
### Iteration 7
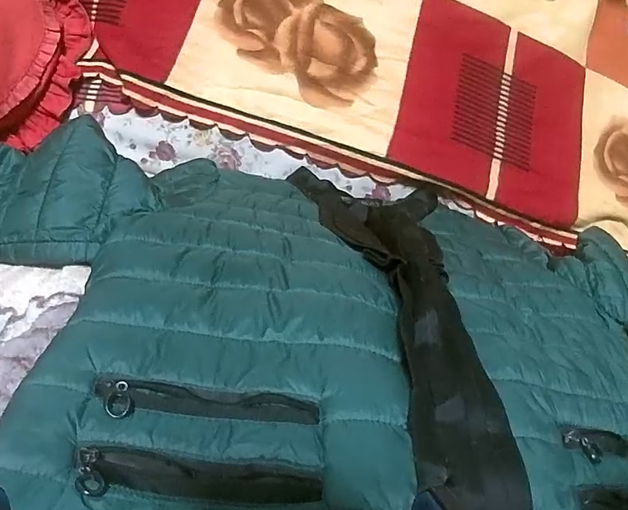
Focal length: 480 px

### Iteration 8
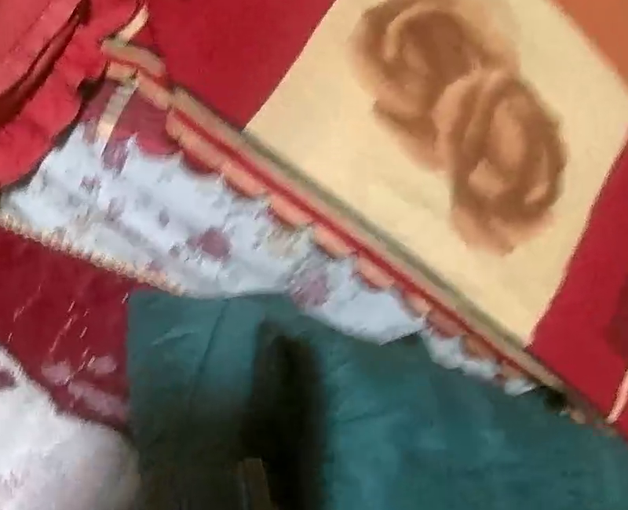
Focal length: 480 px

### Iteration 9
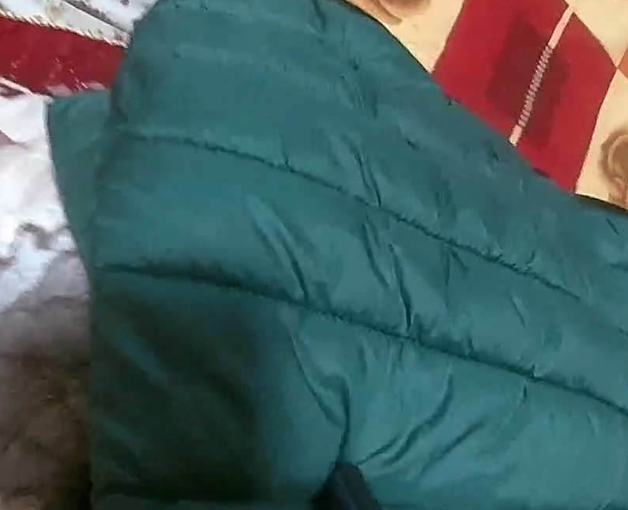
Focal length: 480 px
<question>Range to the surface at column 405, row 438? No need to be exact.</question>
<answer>12 cm</answer>
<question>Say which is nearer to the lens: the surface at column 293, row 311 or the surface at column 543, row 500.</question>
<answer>the surface at column 293, row 311</answer>
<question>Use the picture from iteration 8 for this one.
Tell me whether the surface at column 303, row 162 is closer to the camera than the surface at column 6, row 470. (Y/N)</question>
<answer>N</answer>
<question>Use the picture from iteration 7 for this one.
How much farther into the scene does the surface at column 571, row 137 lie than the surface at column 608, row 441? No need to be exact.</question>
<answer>36 cm</answer>
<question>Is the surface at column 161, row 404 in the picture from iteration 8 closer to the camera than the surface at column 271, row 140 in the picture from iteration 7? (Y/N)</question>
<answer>Y</answer>
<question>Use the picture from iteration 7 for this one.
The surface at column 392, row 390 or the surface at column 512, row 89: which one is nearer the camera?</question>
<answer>the surface at column 392, row 390</answer>
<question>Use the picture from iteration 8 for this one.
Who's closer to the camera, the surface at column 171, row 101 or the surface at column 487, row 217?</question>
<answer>the surface at column 171, row 101</answer>
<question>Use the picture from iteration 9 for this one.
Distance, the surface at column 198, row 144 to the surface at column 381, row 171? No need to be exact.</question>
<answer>6 cm</answer>
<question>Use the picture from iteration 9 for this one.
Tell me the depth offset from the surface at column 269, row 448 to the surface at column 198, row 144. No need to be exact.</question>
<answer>3 cm</answer>
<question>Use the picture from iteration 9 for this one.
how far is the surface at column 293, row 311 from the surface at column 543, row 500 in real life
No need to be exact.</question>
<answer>11 cm</answer>
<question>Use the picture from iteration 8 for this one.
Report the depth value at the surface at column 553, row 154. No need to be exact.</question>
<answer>36 cm</answer>
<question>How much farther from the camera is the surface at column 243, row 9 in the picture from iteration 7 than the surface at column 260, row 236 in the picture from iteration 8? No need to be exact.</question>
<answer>22 cm</answer>
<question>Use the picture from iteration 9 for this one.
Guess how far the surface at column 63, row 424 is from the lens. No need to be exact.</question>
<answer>13 cm</answer>
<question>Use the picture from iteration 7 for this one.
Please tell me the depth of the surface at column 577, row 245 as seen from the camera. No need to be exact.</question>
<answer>49 cm</answer>
